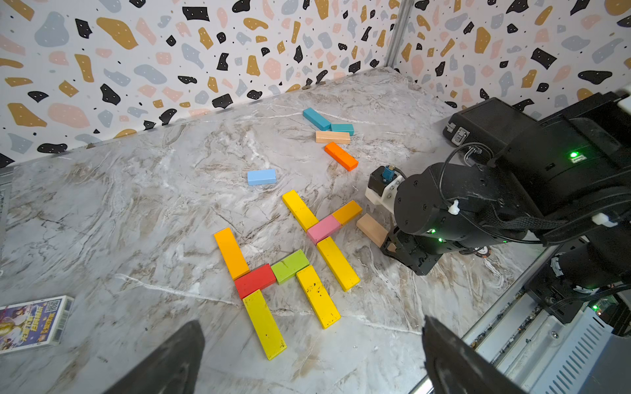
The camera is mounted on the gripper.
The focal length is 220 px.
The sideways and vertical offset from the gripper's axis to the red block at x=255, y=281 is 3.5 inches to the left and 6.8 inches down.
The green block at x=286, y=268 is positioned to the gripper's left.
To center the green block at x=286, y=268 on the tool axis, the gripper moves 1.7 inches to the left and 6.6 inches down.
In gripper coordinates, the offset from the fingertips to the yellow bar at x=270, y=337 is 2.3 inches to the left, 8.2 inches down and 5.4 inches forward.
